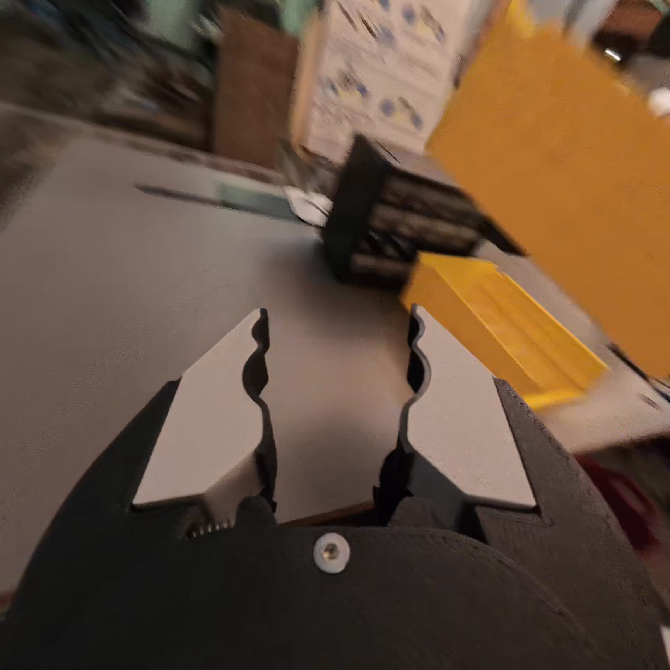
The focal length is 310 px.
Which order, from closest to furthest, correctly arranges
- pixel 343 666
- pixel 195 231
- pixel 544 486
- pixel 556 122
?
1. pixel 343 666
2. pixel 544 486
3. pixel 556 122
4. pixel 195 231

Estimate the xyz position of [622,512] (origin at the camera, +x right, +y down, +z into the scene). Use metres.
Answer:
(1.068, 0.663, 1.133)

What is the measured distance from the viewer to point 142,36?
3.94 m

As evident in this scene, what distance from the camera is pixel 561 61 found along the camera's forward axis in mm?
186

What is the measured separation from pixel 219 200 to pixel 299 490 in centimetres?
58.4

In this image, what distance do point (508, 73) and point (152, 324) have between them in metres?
0.40

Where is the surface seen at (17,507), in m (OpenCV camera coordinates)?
(-0.223, 0.122, 0.223)

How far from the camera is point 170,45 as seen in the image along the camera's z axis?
4308 mm

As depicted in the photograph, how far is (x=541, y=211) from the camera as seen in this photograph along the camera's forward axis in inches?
8.98

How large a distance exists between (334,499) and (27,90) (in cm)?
368.5

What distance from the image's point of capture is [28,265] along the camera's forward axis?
0.37 m

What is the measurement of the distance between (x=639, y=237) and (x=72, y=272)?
551mm

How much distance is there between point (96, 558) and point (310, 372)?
0.35m

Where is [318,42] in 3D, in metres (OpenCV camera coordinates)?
(-0.027, -0.506, 0.544)

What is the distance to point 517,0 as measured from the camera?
0.646 feet

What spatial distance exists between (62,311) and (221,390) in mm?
370

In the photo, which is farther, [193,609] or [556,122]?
[556,122]

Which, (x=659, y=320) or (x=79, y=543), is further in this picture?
(x=659, y=320)

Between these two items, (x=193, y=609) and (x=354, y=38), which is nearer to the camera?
(x=193, y=609)

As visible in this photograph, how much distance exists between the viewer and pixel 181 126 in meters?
2.58

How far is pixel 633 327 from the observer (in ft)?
0.75

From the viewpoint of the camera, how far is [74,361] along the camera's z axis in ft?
1.02

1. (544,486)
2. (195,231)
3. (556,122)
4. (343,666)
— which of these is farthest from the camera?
(195,231)
